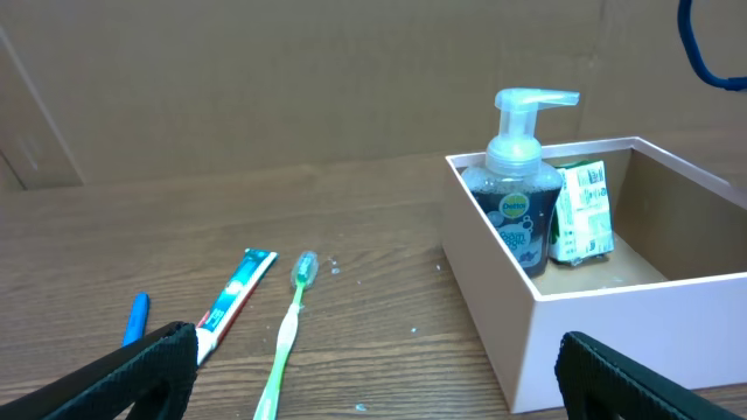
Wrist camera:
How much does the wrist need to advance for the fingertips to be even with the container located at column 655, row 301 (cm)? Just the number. 8.3
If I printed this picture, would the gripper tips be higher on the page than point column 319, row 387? Yes.
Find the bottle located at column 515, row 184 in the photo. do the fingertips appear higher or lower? Lower.
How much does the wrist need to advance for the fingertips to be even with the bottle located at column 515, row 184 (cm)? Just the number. 20.8
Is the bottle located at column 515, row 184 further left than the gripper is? No.
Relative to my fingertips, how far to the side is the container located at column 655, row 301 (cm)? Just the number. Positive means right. 14.5
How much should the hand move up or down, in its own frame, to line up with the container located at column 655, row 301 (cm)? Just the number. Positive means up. -5.5
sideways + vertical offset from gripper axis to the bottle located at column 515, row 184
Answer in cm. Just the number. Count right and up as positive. 11.1, -4.1
